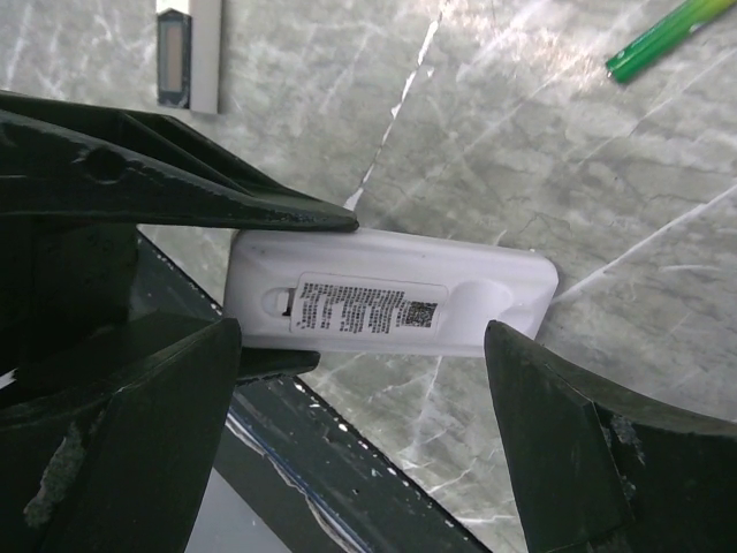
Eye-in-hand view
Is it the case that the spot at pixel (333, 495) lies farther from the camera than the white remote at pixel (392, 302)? Yep
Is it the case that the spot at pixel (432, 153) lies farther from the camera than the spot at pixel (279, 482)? Nope
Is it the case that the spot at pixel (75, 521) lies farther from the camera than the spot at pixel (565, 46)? Nope
